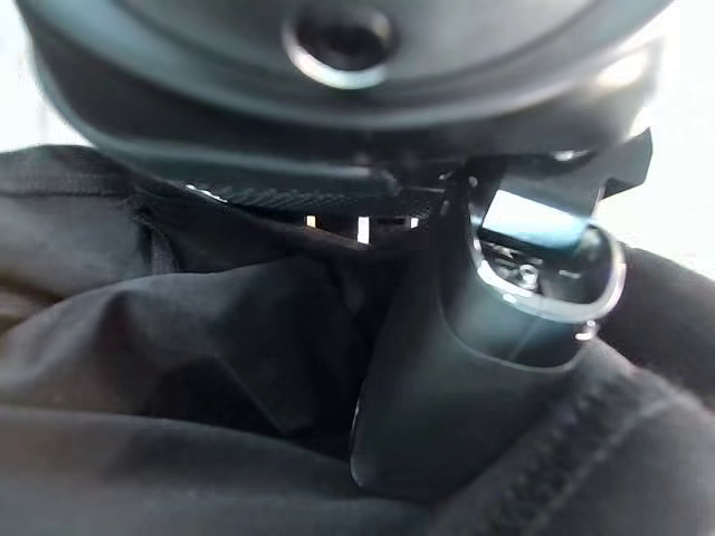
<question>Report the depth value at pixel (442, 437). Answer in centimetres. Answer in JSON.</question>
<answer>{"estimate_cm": 7.7}</answer>
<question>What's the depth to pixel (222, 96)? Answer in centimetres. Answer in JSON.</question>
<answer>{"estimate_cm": 5.2}</answer>
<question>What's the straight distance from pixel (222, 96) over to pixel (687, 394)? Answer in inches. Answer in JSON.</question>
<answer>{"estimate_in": 3.7}</answer>
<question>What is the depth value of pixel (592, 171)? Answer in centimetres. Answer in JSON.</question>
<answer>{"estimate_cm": 6.2}</answer>
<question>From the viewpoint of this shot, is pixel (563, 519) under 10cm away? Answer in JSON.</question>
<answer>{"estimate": true}</answer>
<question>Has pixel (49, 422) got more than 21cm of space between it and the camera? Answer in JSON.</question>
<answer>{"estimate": false}</answer>
